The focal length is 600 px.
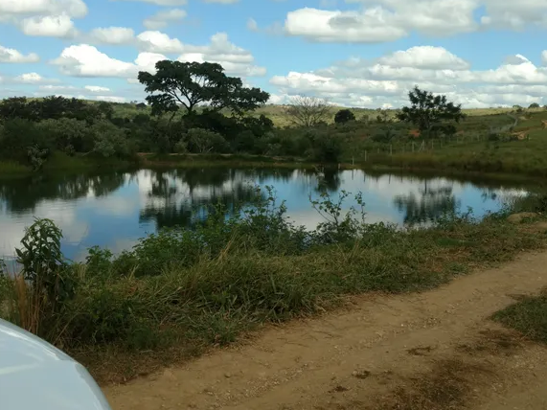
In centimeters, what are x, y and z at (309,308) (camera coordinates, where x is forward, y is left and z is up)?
(499, -30, -86)

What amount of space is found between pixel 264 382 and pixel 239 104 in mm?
42481

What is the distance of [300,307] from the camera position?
5.00m

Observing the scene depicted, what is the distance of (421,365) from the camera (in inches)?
154

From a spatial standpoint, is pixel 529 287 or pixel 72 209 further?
pixel 72 209

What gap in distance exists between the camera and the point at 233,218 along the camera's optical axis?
7.67 meters

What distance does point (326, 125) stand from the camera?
61.2m

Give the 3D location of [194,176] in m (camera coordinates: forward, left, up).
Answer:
(32.24, 4.22, 1.52)

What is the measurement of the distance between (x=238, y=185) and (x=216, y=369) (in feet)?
77.4

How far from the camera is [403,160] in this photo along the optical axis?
3651 centimetres

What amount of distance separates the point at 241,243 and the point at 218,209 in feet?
4.01

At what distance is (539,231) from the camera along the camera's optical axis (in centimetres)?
886

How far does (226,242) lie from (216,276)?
1839mm

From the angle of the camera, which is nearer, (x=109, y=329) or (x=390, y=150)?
(x=109, y=329)

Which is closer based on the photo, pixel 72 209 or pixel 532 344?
pixel 532 344

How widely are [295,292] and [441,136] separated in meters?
39.9

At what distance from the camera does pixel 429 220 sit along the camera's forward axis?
571 inches

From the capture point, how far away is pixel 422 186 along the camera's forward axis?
27365 millimetres

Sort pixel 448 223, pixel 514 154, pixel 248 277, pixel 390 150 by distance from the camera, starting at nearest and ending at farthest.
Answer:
1. pixel 248 277
2. pixel 448 223
3. pixel 514 154
4. pixel 390 150

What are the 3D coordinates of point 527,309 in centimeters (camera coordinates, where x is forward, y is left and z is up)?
(506, -211, -87)

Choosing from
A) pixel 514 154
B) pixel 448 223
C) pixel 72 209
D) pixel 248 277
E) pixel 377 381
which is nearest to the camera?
pixel 377 381

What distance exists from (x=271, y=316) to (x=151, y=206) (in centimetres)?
1531

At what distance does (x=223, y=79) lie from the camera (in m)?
44.9
